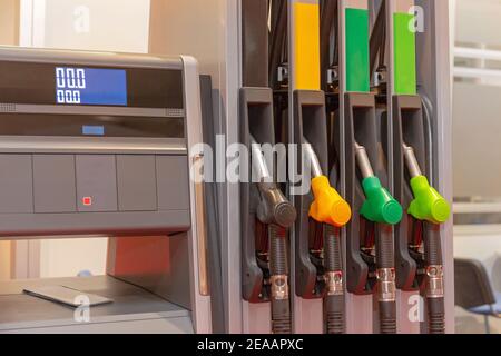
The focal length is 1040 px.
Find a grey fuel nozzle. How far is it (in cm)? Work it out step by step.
Pixel: (271, 194)
Opposite edges: (251, 137), (284, 227)
Span in pixels = √((284 − 251)² + (227 − 137)²) = 96 px
True span ≈ 28.9 cm
Distance from the camera = focal length × true span ÷ span in pixels = 1040 × 28.9 ÷ 96 = 313.1 cm
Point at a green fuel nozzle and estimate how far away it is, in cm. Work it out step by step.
Pixel: (376, 194)
Opposite edges: (355, 144), (389, 224)
Span in pixels = √((389 − 355)² + (224 − 144)²) = 87 px
True span ≈ 27.1 cm
Distance from the camera = focal length × true span ÷ span in pixels = 1040 × 27.1 ÷ 87 = 324.0 cm
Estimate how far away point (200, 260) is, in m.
3.154
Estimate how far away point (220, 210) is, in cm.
327.5
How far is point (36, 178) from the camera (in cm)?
304.4
